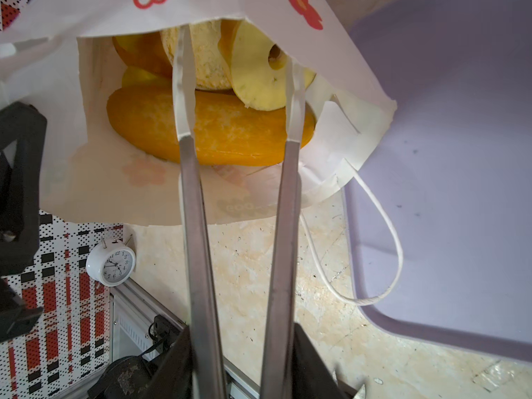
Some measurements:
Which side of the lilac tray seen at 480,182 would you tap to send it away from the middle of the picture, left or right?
Left.
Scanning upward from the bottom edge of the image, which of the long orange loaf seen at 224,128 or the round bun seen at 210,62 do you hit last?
The round bun.
